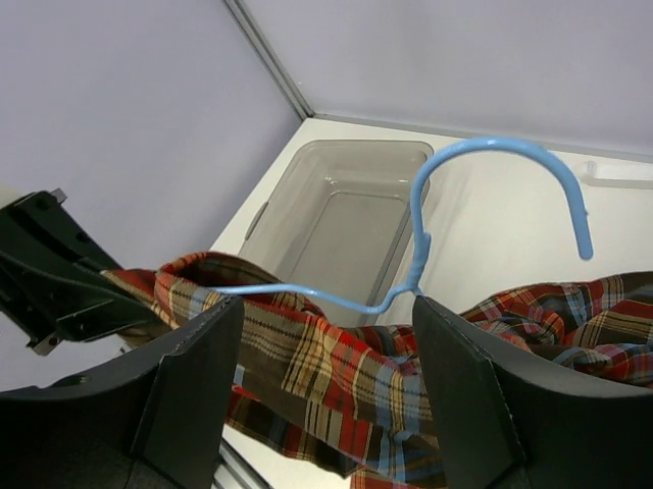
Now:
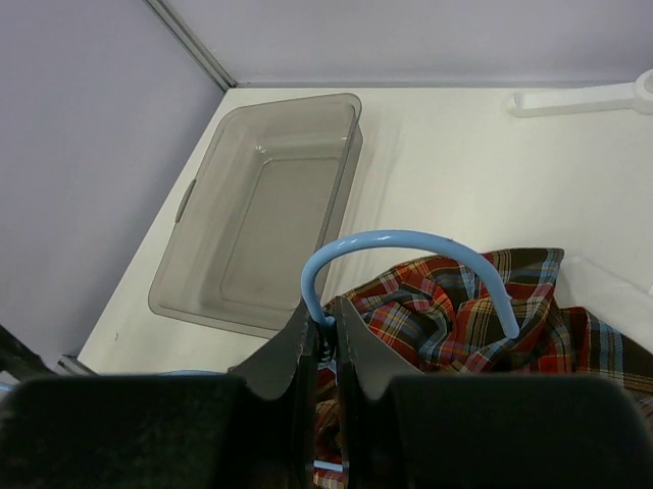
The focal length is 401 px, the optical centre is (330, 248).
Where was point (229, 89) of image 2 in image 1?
[306, 118]
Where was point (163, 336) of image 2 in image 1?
hidden
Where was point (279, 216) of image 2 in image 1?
[339, 246]
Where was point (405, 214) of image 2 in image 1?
[463, 264]
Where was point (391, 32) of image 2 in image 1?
[471, 88]
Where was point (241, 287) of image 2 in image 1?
hidden
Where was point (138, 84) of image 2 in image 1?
[228, 107]
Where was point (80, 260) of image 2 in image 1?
[153, 259]
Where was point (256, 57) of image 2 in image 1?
[337, 94]
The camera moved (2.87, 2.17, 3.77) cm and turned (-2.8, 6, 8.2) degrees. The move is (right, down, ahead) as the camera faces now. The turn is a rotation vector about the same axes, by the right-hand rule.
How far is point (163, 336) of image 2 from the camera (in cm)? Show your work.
Same point in image 1: hidden, so can't triangulate
Depth ~ 73.6 cm
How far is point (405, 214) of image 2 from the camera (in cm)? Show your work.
Same point in image 1: (463, 264)
Lens distortion: small
Corrected for the turn = (463, 264) rotated by (2.8, -6, -8.2) degrees = (417, 229)
Shift in y = 229 - 214 = 15 px
Pixels from centre = 229 - 248 = -19 px
Depth = (focal length * move down - pixels from centre * move ahead) / shift = (401 * 2.17 - (-19) * 3.77) / 15 = (870.17 - (-71.63)) / 15 = 941.8 / 15 = 62.8 cm
